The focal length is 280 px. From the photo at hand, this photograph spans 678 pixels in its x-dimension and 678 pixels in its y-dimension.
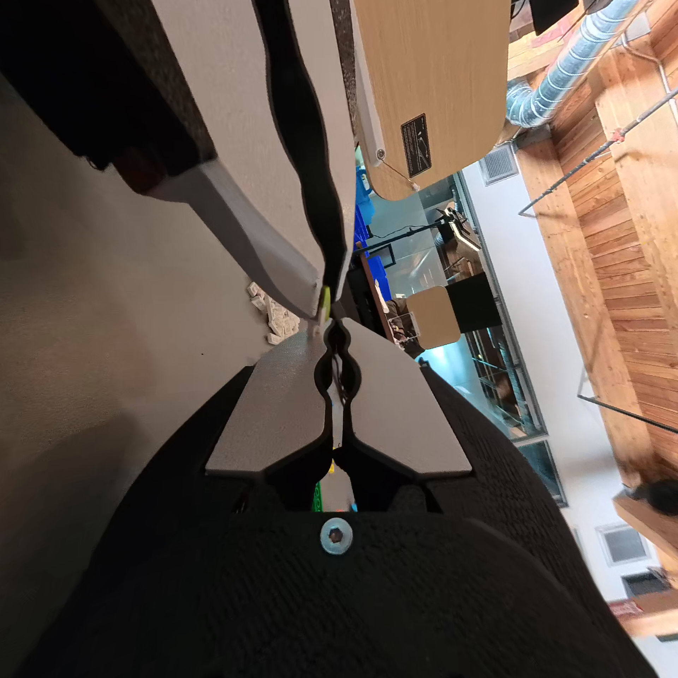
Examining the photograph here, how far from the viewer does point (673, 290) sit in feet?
7.41

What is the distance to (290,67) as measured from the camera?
0.245 ft

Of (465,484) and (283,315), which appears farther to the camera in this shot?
(283,315)

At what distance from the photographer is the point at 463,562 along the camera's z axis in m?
0.05

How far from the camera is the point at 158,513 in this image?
57 millimetres

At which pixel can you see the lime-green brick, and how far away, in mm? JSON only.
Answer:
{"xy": [325, 297], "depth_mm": 101}

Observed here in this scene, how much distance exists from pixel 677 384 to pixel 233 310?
4.39 metres

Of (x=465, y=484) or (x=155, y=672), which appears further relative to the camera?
(x=465, y=484)

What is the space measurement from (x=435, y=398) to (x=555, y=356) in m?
4.43

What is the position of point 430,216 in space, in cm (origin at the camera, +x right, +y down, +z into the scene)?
(128.9, -172.2, 400.2)

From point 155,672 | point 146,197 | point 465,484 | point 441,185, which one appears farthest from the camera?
point 441,185

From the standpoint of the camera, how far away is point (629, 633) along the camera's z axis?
7.862 feet

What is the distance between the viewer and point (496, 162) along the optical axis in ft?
11.59

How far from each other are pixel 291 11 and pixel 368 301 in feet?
5.57

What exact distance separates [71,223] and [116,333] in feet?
0.14

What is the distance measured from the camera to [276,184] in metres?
0.07

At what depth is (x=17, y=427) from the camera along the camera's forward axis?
0.234 ft

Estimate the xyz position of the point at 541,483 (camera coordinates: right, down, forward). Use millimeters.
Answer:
(45, 32, 62)
